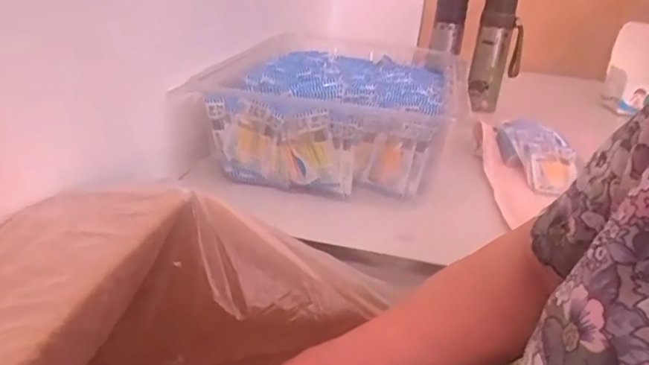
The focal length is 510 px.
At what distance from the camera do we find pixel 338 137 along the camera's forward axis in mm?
626

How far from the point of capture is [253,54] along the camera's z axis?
0.84 m

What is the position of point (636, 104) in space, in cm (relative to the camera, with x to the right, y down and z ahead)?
(68.2, -17.0, 111.5)

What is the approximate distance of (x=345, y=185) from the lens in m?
0.65

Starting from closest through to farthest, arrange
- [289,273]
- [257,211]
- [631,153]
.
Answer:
1. [631,153]
2. [289,273]
3. [257,211]

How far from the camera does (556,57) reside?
5.319 feet

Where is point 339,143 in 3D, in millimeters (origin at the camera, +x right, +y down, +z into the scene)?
(18, -48, 630)

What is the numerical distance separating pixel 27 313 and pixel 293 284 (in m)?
0.20

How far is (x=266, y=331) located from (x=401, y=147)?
1.126 ft

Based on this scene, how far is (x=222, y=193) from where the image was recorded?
2.382 feet

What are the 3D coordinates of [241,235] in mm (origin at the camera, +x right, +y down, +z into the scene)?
(-68, 44, 418)

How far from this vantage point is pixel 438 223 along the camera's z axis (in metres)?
0.89

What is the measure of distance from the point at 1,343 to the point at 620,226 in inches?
11.97

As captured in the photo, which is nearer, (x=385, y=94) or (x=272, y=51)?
(x=385, y=94)

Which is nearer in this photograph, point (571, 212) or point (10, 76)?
point (571, 212)

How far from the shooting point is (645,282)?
0.709ft

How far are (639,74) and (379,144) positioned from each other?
75.3cm

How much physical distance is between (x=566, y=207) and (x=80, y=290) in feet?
0.98

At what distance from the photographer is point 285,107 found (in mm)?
609

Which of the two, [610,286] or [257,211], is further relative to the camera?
[257,211]

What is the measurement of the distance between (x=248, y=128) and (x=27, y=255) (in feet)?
1.12

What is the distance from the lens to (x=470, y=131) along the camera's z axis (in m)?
0.86

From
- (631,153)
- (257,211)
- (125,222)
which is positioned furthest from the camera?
(257,211)
